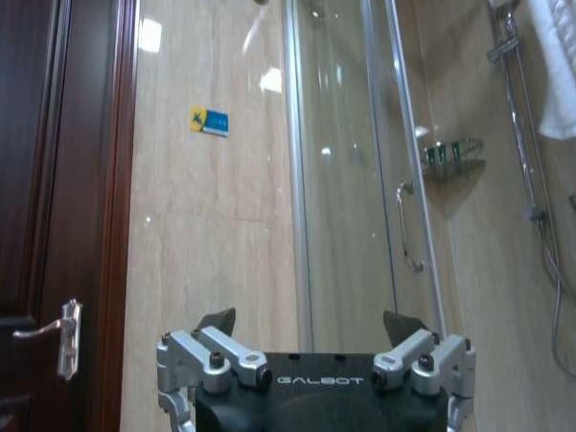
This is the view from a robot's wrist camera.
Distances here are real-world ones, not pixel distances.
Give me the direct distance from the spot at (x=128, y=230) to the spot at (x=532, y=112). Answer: 1.442 metres.
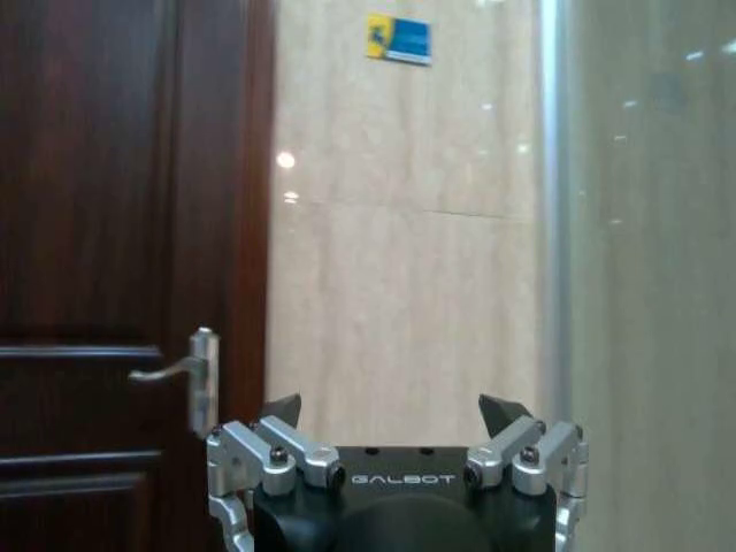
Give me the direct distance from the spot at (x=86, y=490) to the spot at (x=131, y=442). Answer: 0.092 metres.
